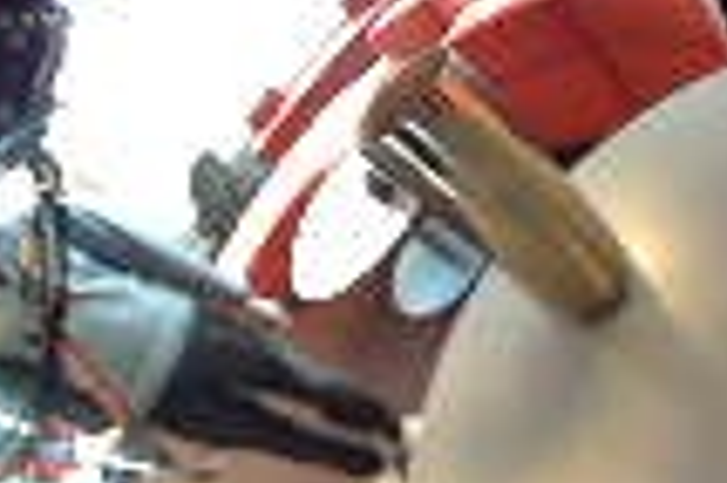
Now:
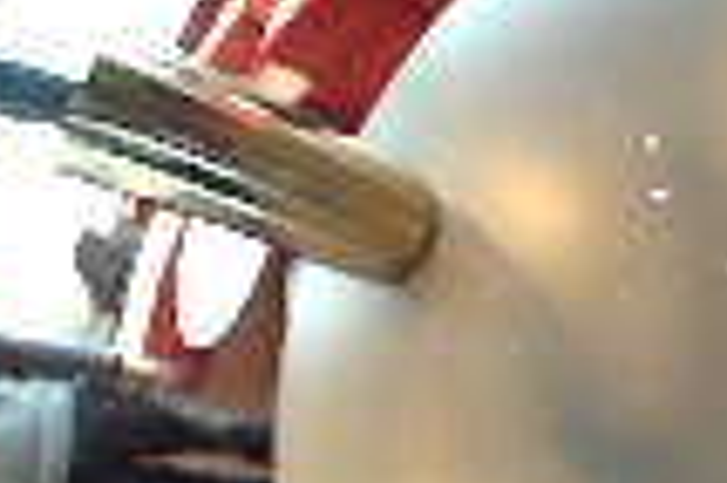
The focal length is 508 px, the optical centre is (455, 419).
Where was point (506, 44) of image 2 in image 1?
[713, 152]
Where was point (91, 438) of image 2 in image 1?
[200, 356]
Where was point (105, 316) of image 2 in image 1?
[208, 236]
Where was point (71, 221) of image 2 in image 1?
[200, 139]
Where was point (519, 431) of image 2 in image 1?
[653, 472]
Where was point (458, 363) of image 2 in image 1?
[613, 404]
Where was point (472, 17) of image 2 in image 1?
[686, 113]
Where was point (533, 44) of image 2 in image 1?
out of view
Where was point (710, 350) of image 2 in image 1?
out of view
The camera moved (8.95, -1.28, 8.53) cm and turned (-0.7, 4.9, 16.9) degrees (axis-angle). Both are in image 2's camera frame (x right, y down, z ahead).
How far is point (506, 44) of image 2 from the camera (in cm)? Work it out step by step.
Match in image 1: (713, 152)
Lens distortion: too large to triangulate
Depth by eye ≈ 37.8 cm
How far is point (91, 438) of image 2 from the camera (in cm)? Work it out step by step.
Match in image 1: (200, 356)
Lens distortion: too large to triangulate
Depth by eye ≈ 104.1 cm
